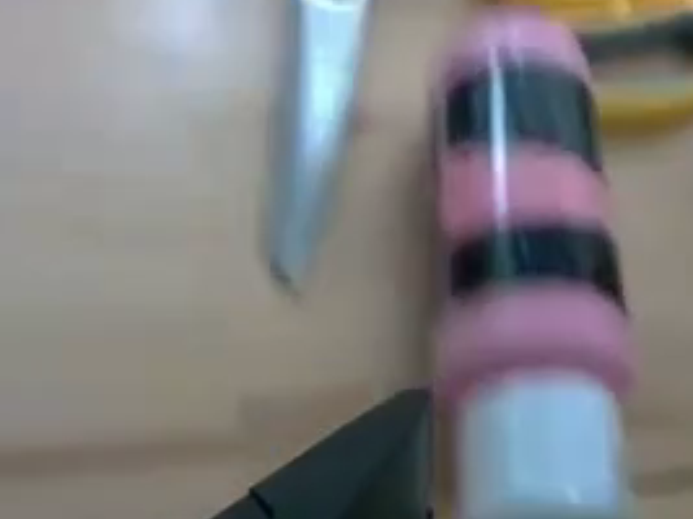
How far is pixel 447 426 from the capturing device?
145 millimetres

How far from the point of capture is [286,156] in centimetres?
17.4

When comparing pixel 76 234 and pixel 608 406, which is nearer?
pixel 608 406

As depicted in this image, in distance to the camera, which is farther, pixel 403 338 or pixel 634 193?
pixel 634 193

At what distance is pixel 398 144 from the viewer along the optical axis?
184mm

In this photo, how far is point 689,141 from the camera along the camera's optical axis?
0.21 m

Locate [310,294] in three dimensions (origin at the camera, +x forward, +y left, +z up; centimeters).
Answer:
(16.0, 0.6, -0.7)

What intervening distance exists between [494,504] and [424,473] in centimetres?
2.3

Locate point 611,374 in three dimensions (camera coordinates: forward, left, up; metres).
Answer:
(0.122, -0.040, -0.018)

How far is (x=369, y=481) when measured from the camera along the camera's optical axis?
7.8cm

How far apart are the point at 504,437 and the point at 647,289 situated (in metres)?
0.08

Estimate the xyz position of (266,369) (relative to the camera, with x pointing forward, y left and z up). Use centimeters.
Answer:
(15.0, 1.3, -1.9)

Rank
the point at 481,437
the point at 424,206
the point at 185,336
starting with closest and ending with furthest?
1. the point at 481,437
2. the point at 185,336
3. the point at 424,206

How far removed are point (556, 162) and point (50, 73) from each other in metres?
0.10

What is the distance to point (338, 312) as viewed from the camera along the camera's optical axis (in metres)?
0.16

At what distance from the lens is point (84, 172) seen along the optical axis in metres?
0.16

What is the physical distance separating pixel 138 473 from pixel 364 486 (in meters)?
0.07

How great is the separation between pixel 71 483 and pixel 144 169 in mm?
59

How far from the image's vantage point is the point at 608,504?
0.367 ft

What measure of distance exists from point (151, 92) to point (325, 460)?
0.11 m

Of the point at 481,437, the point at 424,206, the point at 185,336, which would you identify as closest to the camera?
the point at 481,437

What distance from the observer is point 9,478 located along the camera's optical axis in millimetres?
133

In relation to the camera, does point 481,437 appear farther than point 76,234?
No
